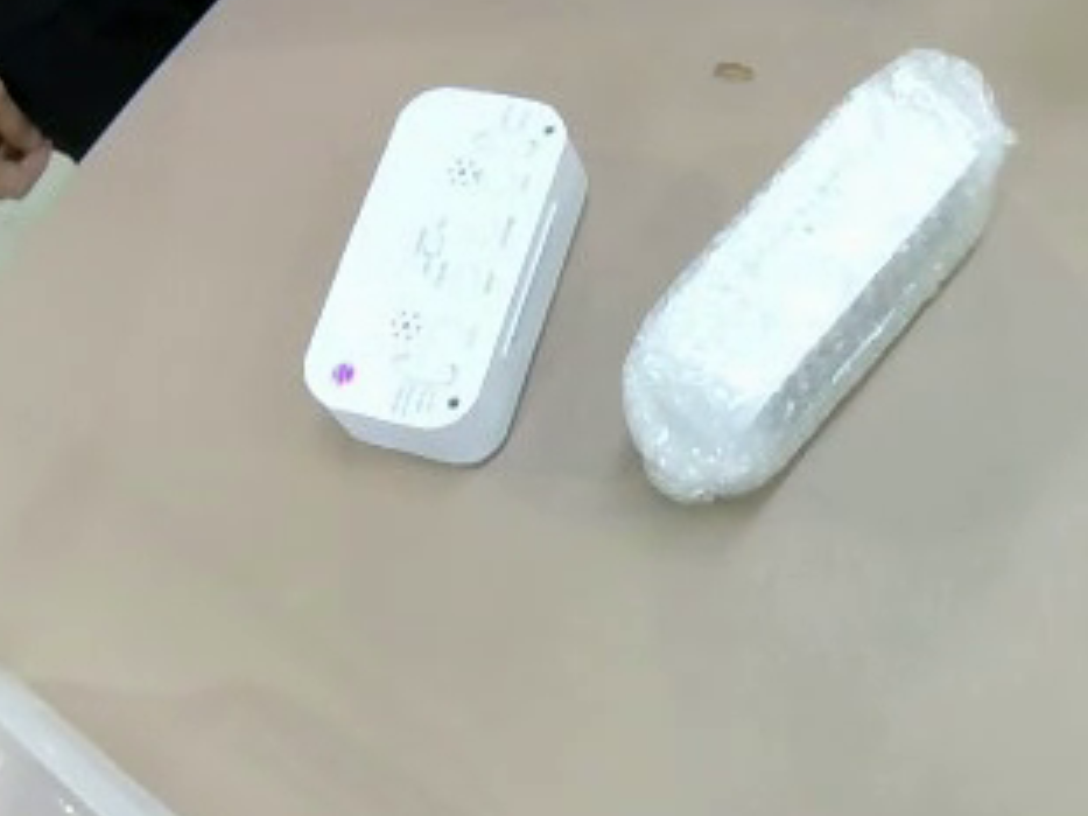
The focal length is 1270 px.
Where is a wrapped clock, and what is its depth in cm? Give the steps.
Position in the image: (823, 274)
Edge pixels: (644, 474), (983, 82)
Apparent size = sqrt((983 - 644)^2 + (474 - 82)^2) = 518 px
True size: about 18.1 cm
Distance = focal length * true size / apparent size = 1270 * 18.1 / 518 = 44.4 cm
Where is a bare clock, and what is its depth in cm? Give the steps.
Position in the image: (449, 274)
Edge pixels: (351, 238), (547, 303)
Apparent size = sqrt((547 - 351)^2 + (303 - 238)^2) = 206 px
True size: about 7.8 cm
Distance = focal length * true size / apparent size = 1270 * 7.8 / 206 = 48.1 cm
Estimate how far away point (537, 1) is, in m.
0.526
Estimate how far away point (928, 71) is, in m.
0.418
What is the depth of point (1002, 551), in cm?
45.6
